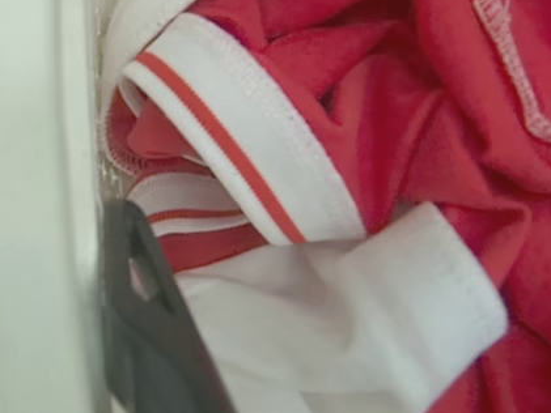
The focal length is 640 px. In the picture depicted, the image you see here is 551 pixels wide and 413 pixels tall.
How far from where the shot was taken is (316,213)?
14.8 centimetres

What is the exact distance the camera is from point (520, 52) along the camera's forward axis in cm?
15.4

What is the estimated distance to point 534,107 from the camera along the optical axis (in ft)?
0.509

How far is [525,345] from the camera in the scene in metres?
0.174

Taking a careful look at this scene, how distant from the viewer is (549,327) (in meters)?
0.171

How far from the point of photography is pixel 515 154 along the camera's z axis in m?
0.154
